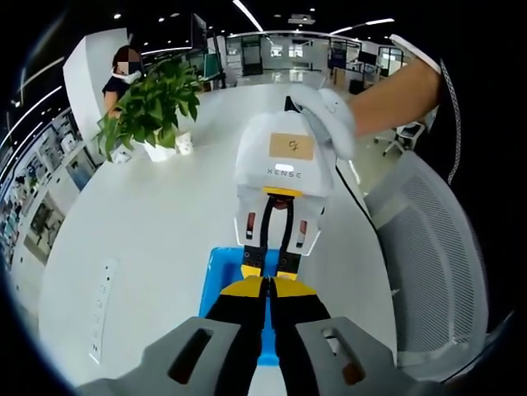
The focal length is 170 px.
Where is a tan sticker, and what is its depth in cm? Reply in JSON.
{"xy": [286, 146], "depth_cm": 9.5}
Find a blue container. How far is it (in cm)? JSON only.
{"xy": [224, 271], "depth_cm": 26.9}
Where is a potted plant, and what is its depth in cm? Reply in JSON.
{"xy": [146, 121], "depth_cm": 39.5}
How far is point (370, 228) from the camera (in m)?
0.31
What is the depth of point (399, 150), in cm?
184.7
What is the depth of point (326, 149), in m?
0.11
